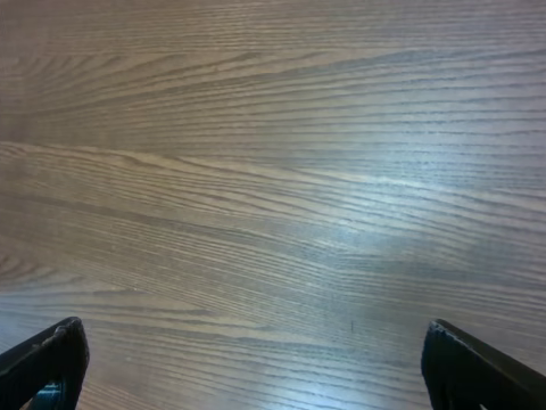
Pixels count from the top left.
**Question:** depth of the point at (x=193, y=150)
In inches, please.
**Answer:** Approx. 16.3 in

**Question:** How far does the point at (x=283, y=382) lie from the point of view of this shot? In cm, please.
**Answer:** Approx. 37.1 cm

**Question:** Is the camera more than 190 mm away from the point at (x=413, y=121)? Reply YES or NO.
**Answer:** YES

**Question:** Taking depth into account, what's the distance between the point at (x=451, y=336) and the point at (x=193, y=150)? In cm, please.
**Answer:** Approx. 36.6 cm

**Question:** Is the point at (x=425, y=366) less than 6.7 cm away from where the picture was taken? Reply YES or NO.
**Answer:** NO

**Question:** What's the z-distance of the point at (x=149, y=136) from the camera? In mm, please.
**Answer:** Approx. 434 mm

